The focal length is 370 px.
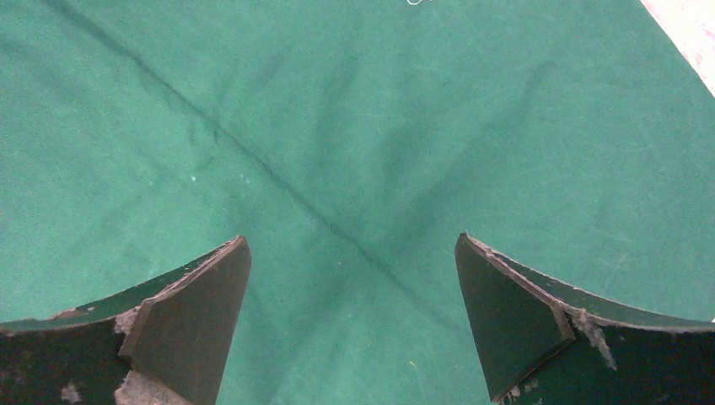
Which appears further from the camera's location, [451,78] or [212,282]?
[451,78]

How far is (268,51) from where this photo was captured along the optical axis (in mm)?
227

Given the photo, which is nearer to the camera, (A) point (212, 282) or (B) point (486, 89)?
(A) point (212, 282)

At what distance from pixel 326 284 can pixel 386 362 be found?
0.233 ft

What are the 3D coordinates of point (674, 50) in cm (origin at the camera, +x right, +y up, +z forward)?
(26.5, 12.7, 30.0)

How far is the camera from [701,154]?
0.312m

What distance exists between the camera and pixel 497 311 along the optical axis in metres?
0.107

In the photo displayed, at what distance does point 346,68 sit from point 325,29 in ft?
0.092

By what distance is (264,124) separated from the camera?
0.749 ft

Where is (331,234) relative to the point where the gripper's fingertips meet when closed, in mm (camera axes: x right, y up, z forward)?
(-14, -4, 91)

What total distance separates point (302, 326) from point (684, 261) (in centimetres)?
32.8

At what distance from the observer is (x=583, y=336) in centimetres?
6.7

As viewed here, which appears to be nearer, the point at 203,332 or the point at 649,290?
the point at 203,332

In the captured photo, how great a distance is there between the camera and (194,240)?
0.727ft

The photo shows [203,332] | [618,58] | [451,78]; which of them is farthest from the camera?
[618,58]

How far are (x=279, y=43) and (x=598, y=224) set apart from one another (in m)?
0.276

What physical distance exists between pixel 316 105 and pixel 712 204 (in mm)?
353

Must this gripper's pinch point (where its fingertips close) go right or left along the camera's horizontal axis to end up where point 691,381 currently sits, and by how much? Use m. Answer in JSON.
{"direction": "right", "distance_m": 0.047}

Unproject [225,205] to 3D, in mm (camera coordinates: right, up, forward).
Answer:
(-80, -1, 225)

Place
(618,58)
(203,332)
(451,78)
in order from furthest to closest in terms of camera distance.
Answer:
(618,58), (451,78), (203,332)

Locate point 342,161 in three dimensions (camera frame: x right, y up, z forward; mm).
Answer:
(-8, 28, 241)

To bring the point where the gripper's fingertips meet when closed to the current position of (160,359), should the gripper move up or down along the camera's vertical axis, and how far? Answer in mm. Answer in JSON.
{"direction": "down", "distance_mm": 18}

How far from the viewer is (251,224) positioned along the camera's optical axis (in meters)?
0.229

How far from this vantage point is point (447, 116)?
256 mm

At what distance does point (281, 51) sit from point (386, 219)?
128 mm

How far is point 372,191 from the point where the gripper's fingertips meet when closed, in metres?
0.100

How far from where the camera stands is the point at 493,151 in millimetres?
265
